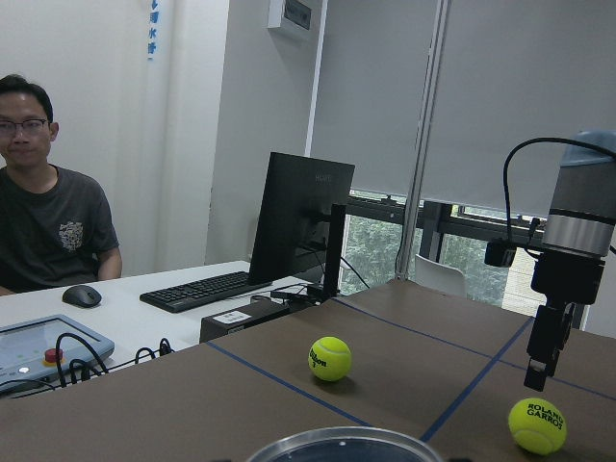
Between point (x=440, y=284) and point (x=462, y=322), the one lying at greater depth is point (x=440, y=284).
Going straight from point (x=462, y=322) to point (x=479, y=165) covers 1.61 metres.
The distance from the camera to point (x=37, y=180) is 1.41 metres.
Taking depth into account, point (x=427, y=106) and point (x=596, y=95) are 1.33 metres apart.
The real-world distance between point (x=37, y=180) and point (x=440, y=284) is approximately 1.69 metres.
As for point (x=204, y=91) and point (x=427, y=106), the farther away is point (x=204, y=91).
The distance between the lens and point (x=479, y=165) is 2.46 metres.
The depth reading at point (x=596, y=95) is 2.15 metres.
